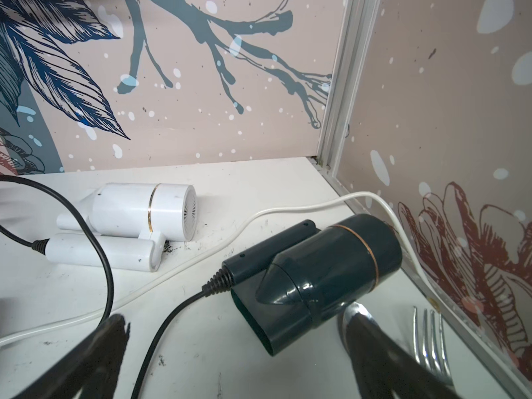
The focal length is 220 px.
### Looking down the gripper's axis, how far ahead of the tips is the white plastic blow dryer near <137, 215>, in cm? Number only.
15.9

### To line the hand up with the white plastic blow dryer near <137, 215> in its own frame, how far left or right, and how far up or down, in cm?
left by 11.6, down by 4.5

